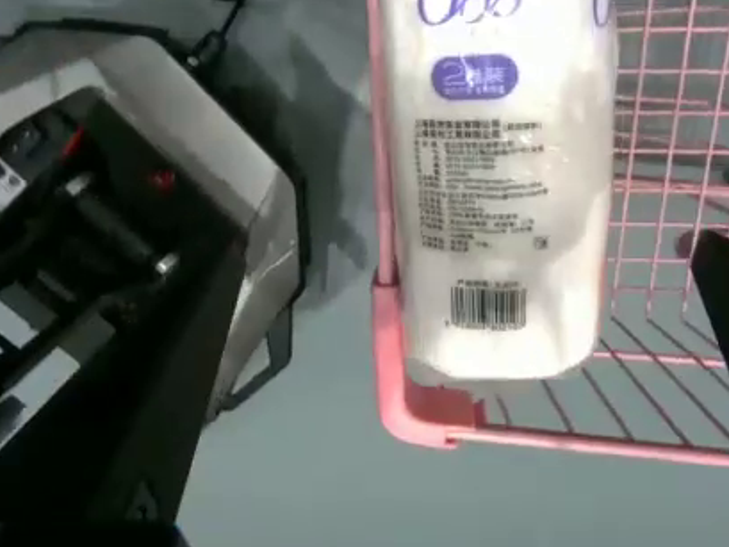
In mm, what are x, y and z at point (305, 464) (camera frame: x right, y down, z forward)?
(-111, 366, 1136)

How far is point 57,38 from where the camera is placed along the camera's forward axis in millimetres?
691

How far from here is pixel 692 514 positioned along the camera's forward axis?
1064mm

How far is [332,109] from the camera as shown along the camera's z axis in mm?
871

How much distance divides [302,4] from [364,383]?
0.618 meters

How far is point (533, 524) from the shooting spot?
1123mm

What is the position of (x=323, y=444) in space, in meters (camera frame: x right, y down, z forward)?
(-0.076, 0.322, 1.109)

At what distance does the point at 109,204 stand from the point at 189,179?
0.134m

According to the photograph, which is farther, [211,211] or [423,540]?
[423,540]

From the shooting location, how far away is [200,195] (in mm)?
761

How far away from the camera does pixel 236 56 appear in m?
0.865

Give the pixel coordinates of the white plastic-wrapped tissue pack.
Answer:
[494,148]

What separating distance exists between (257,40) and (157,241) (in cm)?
31.9

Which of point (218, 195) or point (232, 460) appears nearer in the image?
point (218, 195)

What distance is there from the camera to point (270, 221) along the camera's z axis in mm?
765

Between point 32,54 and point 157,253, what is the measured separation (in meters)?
0.278

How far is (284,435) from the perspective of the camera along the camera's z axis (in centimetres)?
111.4

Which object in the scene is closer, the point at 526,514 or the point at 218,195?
the point at 218,195
